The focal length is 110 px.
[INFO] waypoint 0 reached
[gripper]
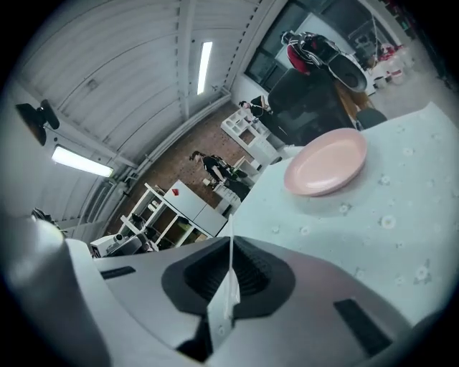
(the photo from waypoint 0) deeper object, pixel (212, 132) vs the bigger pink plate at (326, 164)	pixel (212, 132)
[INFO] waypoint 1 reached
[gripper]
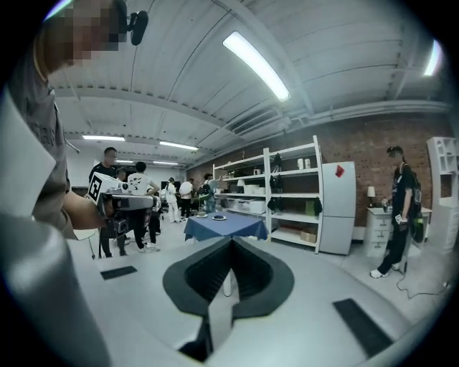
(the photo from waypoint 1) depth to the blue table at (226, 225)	110 cm
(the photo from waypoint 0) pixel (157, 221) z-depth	248 cm
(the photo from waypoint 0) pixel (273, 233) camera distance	25 cm
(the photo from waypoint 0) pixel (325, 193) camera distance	19 cm
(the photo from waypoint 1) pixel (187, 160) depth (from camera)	573 cm
